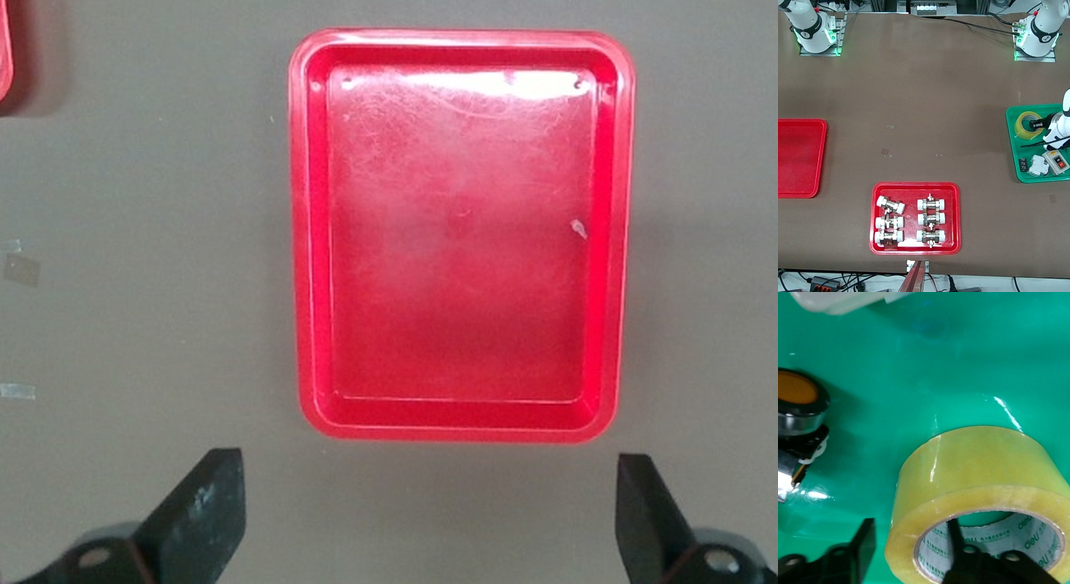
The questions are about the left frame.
From the fingertips, how would one move along the gripper's axes to arrive at the tray at pixel x=462, y=251? (Unit: millimeters) Count right and up and forward as positive.
(+1, +3, +373)
